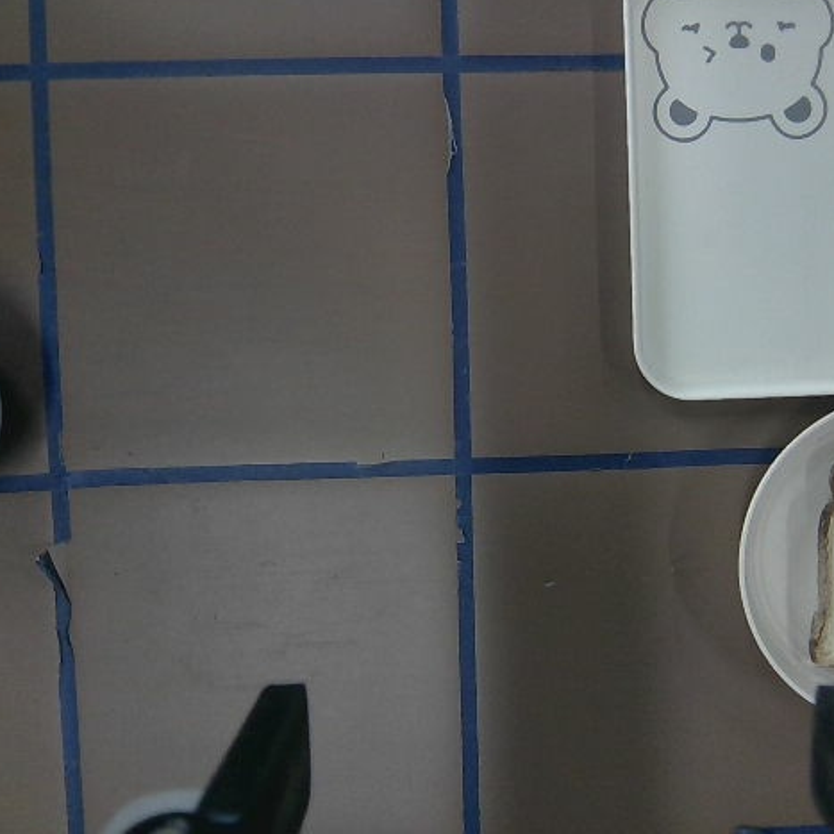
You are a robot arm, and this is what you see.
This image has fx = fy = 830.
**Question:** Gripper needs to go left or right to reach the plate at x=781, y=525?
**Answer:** right

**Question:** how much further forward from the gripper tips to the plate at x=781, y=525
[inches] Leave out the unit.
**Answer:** 13.4

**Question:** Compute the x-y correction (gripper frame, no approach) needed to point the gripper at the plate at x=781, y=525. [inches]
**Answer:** 6.3 right, 2.1 down

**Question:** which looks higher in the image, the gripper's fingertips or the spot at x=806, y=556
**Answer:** the spot at x=806, y=556

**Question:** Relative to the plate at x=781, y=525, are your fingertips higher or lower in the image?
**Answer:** lower

